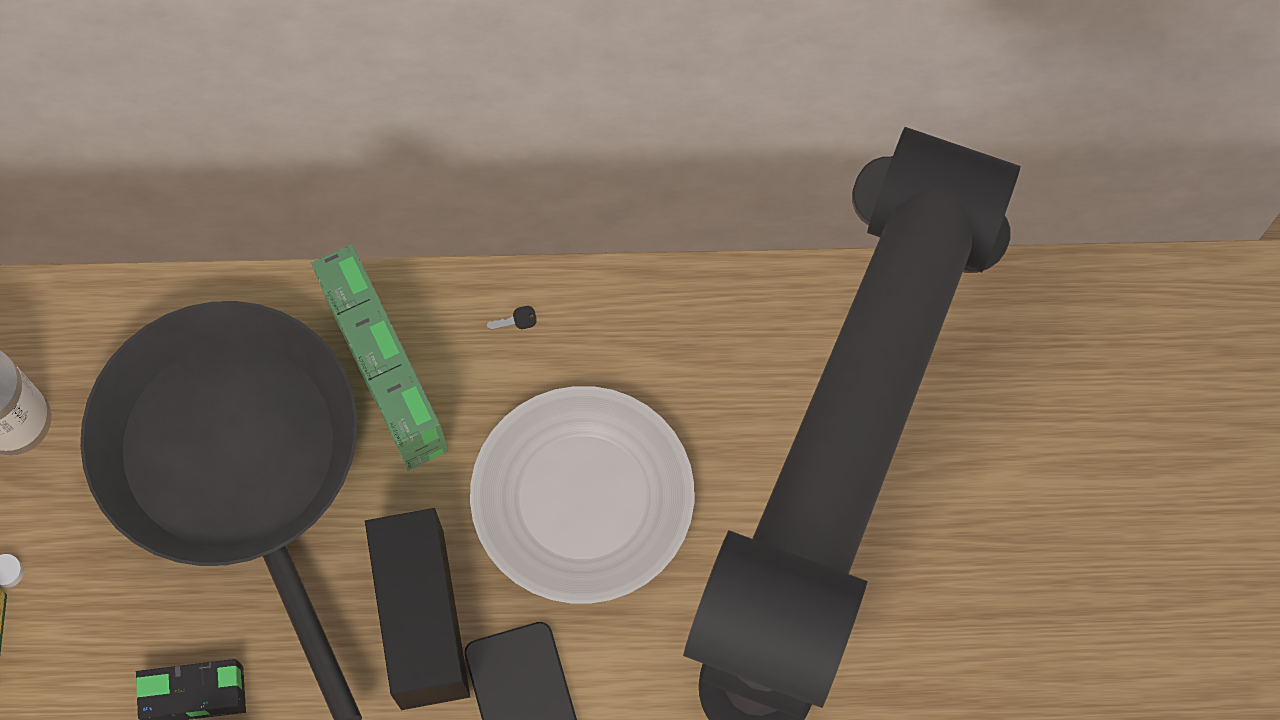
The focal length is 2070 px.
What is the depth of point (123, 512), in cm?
178.5
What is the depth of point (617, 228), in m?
2.327
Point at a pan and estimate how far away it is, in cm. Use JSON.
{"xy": [226, 449], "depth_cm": 182.8}
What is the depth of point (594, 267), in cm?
188.8
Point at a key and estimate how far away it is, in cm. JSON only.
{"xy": [516, 319], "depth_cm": 186.8}
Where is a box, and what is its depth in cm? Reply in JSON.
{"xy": [191, 691], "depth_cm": 172.8}
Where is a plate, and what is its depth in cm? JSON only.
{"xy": [582, 494], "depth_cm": 181.6}
